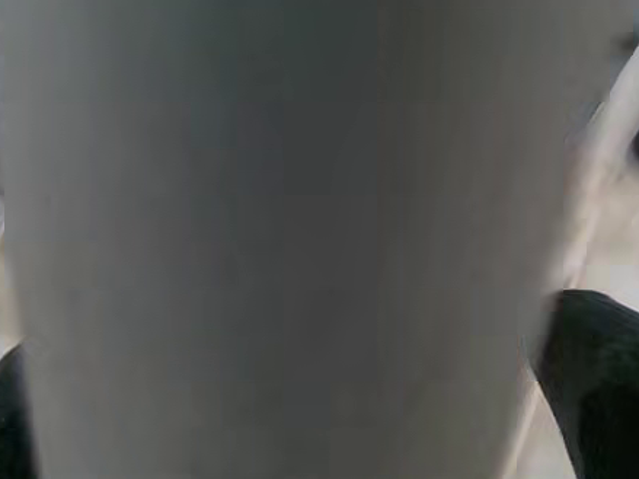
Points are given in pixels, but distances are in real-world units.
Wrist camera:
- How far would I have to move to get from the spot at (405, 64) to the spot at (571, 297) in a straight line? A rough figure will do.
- ~5cm.
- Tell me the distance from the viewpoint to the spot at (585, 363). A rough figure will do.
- ~8cm.
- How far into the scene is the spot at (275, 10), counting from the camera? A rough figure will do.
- ~5cm.
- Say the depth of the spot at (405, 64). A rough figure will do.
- ~5cm.
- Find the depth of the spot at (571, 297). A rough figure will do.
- ~9cm.
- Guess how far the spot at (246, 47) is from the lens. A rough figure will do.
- ~5cm.
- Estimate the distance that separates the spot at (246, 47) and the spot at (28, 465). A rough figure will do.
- ~5cm.
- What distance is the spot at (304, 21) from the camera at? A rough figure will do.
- ~5cm.
